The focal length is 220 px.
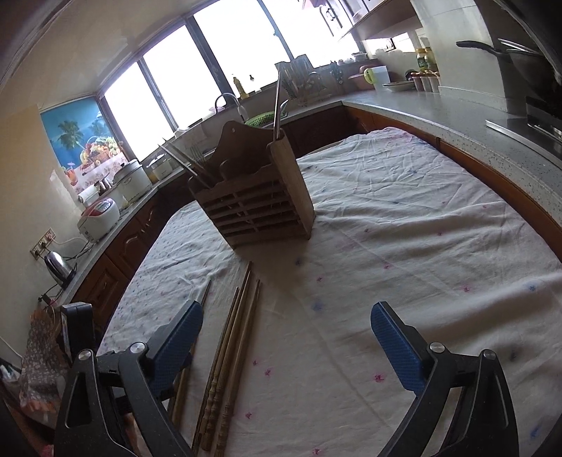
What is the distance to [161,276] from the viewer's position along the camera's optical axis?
393mm

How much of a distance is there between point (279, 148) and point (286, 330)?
0.205 metres

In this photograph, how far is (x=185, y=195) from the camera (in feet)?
4.730

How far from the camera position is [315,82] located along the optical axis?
1.240m

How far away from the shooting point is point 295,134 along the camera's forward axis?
1186 mm

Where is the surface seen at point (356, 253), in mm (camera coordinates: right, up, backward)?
(82, -14, -242)

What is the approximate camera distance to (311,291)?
228 mm

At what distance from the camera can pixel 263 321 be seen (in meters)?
0.222

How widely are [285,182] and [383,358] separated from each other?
0.688 feet

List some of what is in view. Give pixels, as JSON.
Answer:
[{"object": "kettle", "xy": [58, 266]}, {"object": "pan", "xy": [519, 66]}]

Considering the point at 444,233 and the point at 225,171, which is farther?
the point at 225,171

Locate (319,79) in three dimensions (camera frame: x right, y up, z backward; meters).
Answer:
(0.246, 1.162, -1.222)

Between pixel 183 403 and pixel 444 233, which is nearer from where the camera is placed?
pixel 183 403

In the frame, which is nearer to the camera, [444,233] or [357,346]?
[357,346]

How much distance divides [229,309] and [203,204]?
159 mm

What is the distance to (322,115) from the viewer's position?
1.101 meters

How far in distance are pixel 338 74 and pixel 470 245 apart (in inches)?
62.45

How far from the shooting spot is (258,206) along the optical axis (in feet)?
0.930
